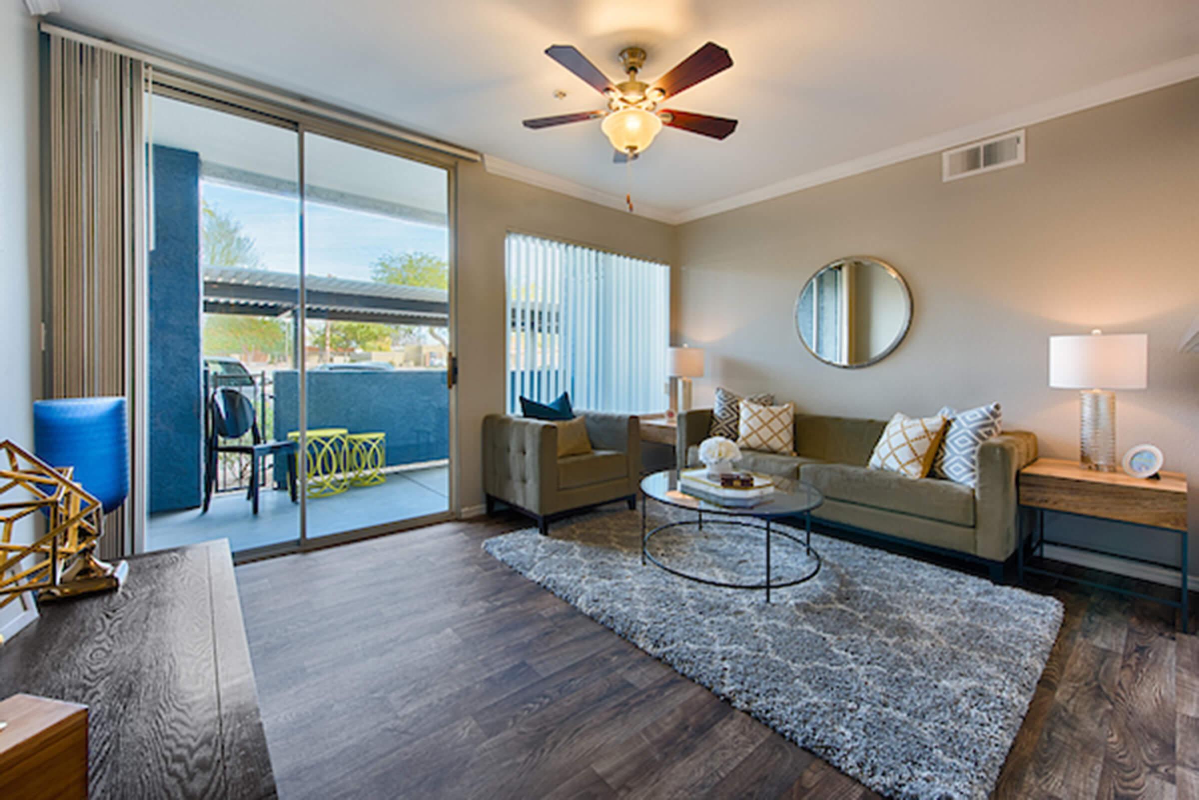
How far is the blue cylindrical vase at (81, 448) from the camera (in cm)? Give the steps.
Edge pixels: (104, 396), (104, 514)
True size ≈ 35.5 cm
Size in the image = 514 - 396 = 118 px
Focal length ≈ 510 px
Distance from the camera = focal length * true size / size in the image = 510 * 35.5 / 118 = 153.4 cm
